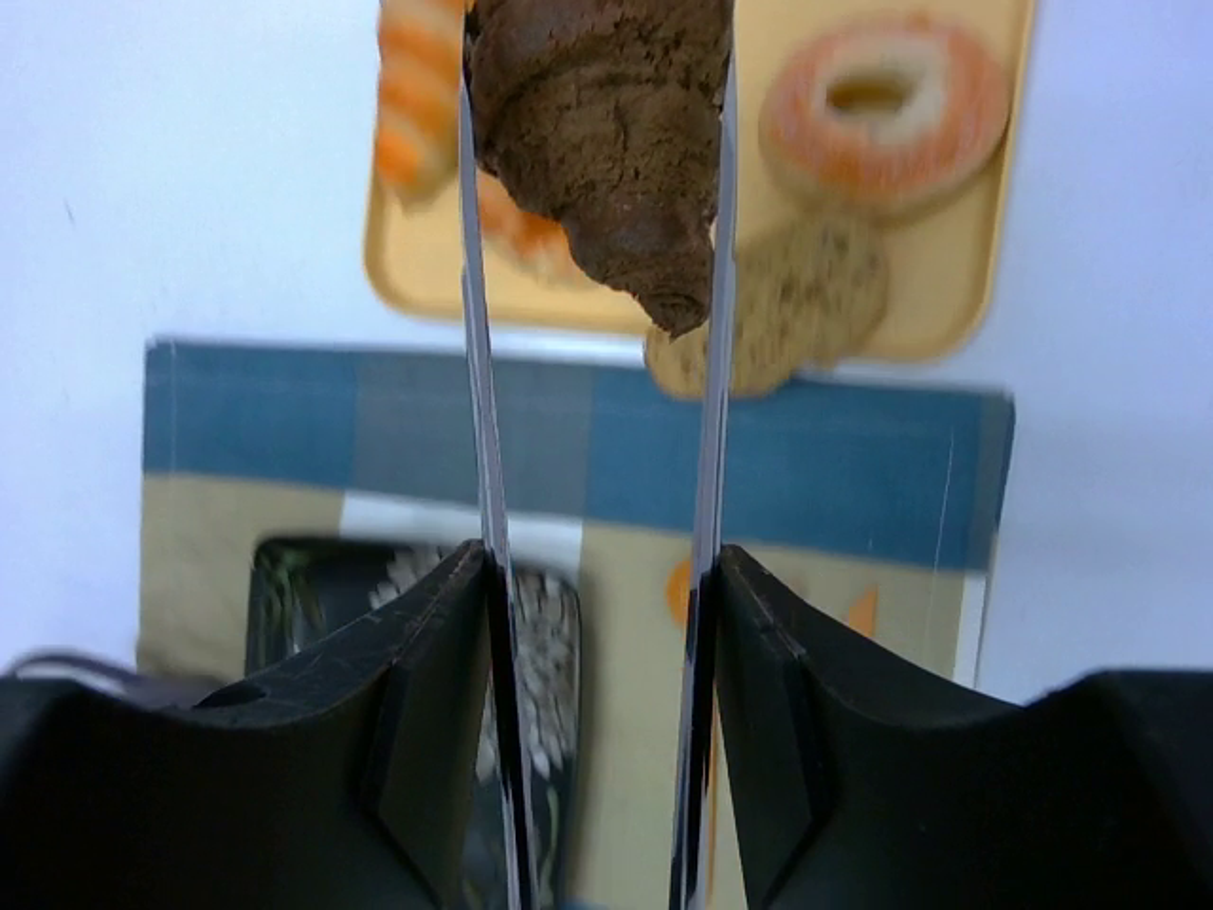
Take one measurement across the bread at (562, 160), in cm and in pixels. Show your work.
True span ≈ 5.4 cm
Endpoints: (476, 156), (716, 169)
Span in the image = √((716 − 476)² + (169 − 156)²) = 240 px
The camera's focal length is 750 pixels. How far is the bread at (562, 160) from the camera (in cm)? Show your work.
Depth = focal length × true span ÷ span in the image = 750 × 5.4 ÷ 240 = 16.9 cm
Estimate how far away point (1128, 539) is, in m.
0.310
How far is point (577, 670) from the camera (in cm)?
35.3
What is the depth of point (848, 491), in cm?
34.0
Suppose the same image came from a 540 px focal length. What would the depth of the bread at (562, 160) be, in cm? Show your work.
Depth = focal length × true span ÷ span in the image = 540 × 5.4 ÷ 240 = 12.2 cm
